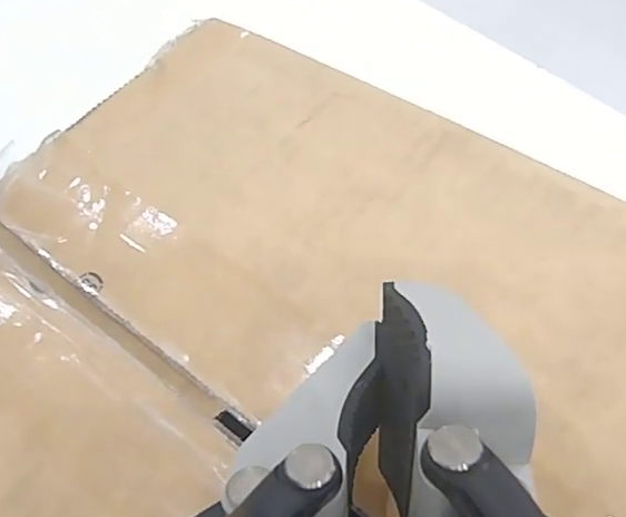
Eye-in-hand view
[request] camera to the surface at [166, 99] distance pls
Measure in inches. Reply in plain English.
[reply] Seen from the camera, the surface at [166, 99] lies at a depth of 8.3 in.
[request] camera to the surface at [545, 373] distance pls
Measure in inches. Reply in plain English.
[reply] Seen from the camera, the surface at [545, 373] lies at a depth of 5.0 in.
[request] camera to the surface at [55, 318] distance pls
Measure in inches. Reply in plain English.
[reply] Seen from the camera, the surface at [55, 318] lies at a depth of 6.2 in.
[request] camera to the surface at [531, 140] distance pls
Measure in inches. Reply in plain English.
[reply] Seen from the camera, the surface at [531, 140] lies at a depth of 15.2 in.
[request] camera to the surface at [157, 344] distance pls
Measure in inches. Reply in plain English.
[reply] Seen from the camera, the surface at [157, 344] lies at a depth of 6.0 in.
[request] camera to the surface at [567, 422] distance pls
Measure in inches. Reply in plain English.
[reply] Seen from the camera, the surface at [567, 422] lies at a depth of 4.6 in.
